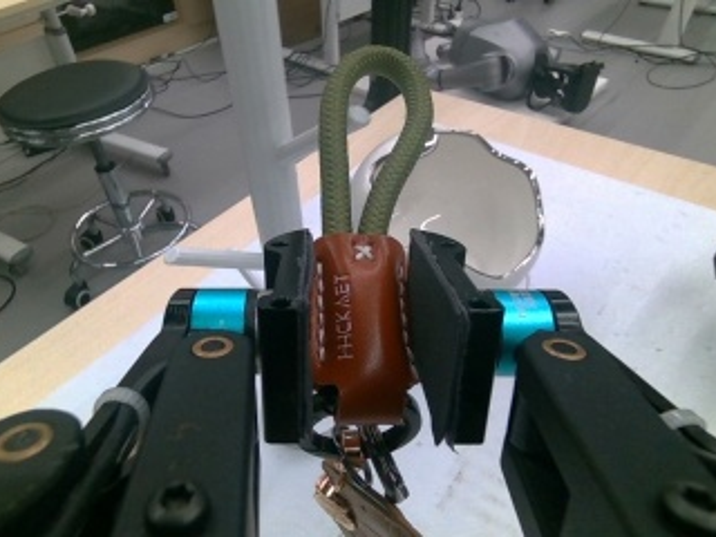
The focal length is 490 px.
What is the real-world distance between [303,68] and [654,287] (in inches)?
84.59

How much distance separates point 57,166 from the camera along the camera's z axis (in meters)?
1.697

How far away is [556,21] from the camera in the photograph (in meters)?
2.443

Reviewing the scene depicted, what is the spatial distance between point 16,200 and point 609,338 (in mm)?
1810

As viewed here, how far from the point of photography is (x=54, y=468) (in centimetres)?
5.0

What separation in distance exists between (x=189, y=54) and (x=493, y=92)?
155.1 centimetres

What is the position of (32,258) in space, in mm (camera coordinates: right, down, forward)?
(-955, -30, 1343)

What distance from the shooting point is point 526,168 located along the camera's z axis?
35.0cm

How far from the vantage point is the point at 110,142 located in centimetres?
168.4

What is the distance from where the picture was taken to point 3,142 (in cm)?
183.0

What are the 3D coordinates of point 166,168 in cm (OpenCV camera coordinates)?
(-66.8, -34.7, 164.1)

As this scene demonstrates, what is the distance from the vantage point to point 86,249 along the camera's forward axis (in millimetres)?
1323

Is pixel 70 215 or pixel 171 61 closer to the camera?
pixel 70 215

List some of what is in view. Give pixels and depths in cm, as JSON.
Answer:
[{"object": "keychain", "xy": [359, 325], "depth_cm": 9.7}]

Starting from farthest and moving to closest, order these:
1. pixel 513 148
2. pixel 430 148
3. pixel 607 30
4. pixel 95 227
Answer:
1. pixel 607 30
2. pixel 95 227
3. pixel 513 148
4. pixel 430 148

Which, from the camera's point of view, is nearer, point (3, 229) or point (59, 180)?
point (3, 229)

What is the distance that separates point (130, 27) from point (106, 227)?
1380 millimetres

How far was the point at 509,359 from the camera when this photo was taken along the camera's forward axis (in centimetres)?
8.4
